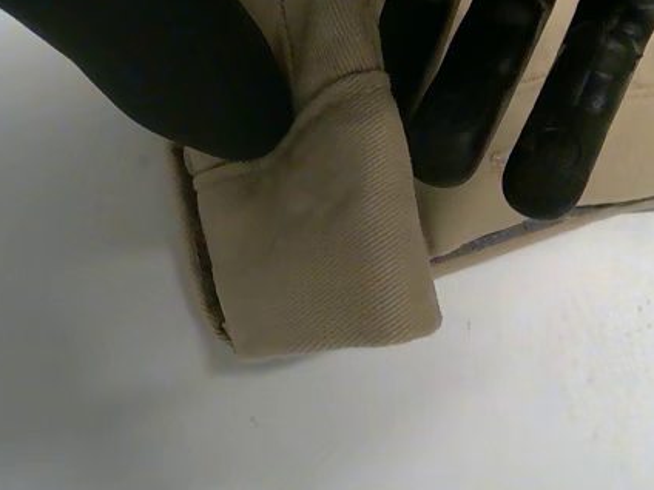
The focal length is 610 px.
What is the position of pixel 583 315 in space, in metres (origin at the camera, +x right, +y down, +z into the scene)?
(0.084, 0.023, 0.198)

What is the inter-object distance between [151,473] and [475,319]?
3.72 inches

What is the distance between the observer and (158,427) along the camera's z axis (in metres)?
0.13

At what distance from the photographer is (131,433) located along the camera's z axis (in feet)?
0.43

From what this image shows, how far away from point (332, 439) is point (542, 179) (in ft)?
0.26

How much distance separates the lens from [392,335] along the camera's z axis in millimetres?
102

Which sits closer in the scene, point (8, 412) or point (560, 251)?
point (8, 412)

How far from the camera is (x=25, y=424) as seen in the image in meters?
0.12

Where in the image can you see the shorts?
(316, 238)

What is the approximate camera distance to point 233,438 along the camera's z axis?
0.14 metres

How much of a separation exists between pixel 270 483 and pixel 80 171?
81 millimetres

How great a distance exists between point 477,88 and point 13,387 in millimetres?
109

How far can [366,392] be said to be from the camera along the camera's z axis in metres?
0.15

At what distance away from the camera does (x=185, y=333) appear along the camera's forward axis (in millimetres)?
138

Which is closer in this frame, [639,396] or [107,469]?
[107,469]

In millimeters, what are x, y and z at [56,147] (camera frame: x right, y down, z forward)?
(-58, -21, 132)

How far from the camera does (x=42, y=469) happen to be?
0.12m

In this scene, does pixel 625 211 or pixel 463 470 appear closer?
pixel 463 470
